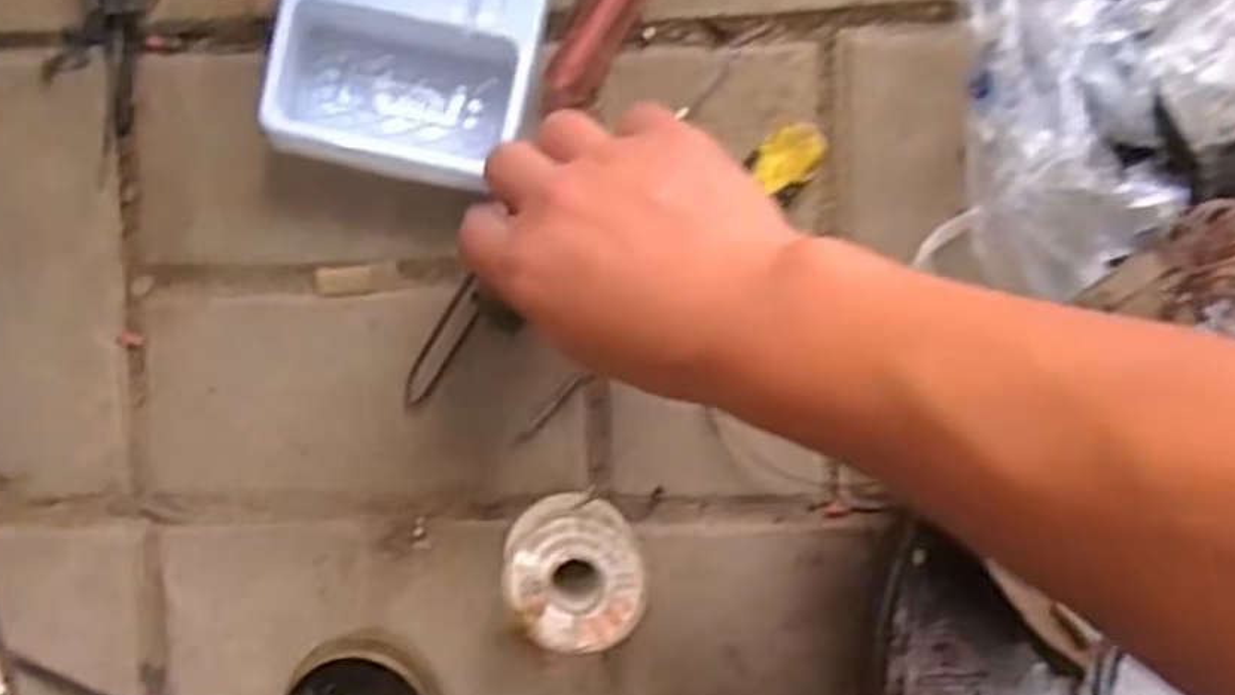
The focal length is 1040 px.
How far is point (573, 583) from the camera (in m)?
0.391
